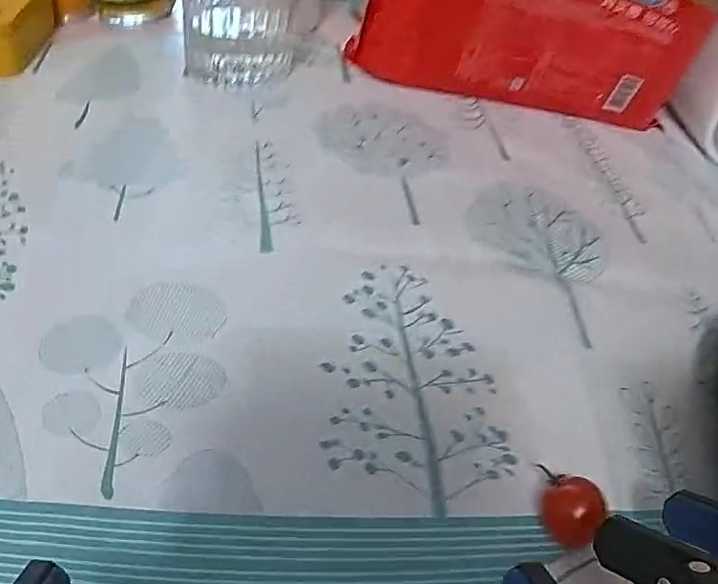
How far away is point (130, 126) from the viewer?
0.34 meters

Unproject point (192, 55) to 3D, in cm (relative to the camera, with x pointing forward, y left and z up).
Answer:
(37.4, 10.8, 16.8)

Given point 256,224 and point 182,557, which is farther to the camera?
point 256,224

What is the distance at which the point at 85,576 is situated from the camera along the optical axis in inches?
6.68

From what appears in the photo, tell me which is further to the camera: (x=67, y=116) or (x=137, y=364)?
(x=67, y=116)

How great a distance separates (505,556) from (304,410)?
0.10m

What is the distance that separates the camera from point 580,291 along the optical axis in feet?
1.04

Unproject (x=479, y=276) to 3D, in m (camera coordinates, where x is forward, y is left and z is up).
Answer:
(0.305, -0.063, 0.009)

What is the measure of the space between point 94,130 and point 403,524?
11.38 inches

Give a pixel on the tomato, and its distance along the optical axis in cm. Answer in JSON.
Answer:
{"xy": [571, 511], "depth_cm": 20.5}

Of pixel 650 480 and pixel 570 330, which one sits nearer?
pixel 650 480

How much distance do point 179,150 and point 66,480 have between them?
0.676 feet

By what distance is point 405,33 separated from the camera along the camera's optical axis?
1.268ft

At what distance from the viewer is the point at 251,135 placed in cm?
35.0

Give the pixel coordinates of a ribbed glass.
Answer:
[235, 17]

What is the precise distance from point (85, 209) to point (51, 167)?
4.9 centimetres

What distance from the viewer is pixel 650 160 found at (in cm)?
45.5

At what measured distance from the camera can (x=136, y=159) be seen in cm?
31.7

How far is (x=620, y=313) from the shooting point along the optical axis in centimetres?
31.5
